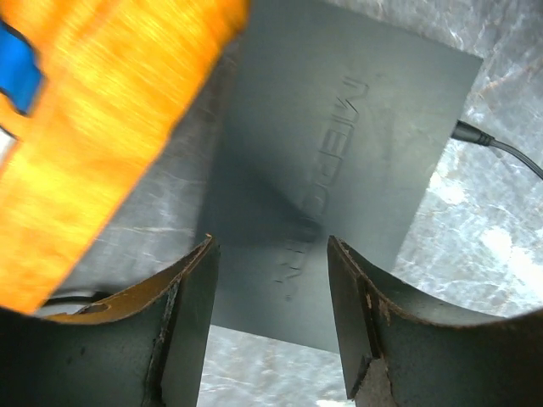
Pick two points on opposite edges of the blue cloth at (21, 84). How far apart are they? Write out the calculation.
Physical span ≈ 2.9 cm
Edge pixels: (21, 36), (21, 113)
Span in pixels = 113 − 36 = 77 px
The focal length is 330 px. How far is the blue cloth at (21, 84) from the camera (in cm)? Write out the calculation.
Distance = focal length × physical span ÷ span in pixels = 330 × 2.9 ÷ 77 = 12.4 cm
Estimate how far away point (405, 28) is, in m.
0.156
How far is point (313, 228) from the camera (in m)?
0.159
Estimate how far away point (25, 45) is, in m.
0.121
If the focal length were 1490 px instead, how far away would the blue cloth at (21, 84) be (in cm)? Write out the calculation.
Distance = focal length × physical span ÷ span in pixels = 1490 × 2.9 ÷ 77 = 56.1 cm
